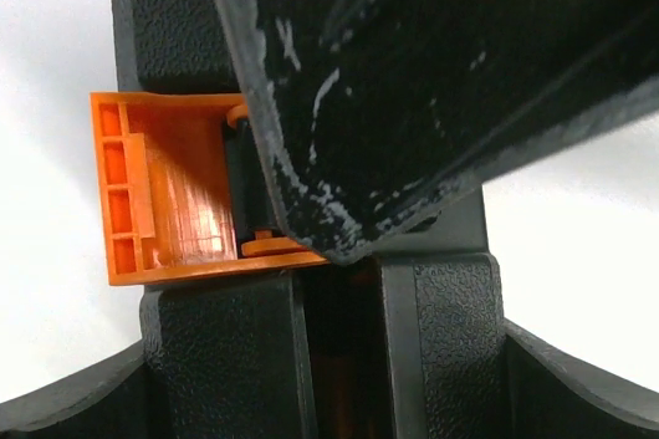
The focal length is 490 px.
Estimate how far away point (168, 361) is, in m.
0.101
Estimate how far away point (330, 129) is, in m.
0.061
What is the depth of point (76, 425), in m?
0.077
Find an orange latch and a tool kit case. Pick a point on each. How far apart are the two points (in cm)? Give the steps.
Orange latch: at (167, 197), depth ≈ 10.1 cm
Tool kit case: at (216, 414), depth ≈ 10.1 cm
Gap in the image plane ≈ 4.7 cm
Depth gap = 10.1 − 10.1 = 0.0 cm
Total distance = √(gap in the image plane² + depth gap²) = √(4.7² + 0.0²) = 4.7 cm
